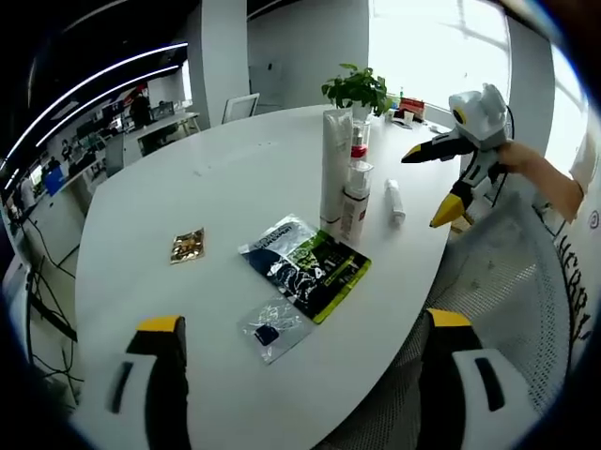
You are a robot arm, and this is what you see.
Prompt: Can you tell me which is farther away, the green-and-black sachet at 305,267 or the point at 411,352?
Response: Probably the green-and-black sachet at 305,267.

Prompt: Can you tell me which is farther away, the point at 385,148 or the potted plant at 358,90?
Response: Probably the potted plant at 358,90.

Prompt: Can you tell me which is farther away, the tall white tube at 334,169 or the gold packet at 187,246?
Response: Probably the gold packet.

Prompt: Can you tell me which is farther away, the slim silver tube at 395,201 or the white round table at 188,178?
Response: Probably the white round table.

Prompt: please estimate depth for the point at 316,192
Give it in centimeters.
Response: Approximately 40.1 cm.

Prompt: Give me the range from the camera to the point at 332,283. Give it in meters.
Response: About 0.242 m from the camera.

